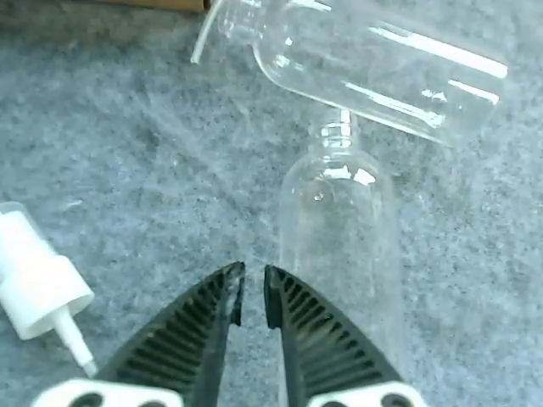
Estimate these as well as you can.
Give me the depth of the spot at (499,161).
0.191 m
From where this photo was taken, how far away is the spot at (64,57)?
0.162 m
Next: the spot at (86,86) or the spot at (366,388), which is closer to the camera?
The spot at (366,388)
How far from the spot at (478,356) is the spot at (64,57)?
0.217 m
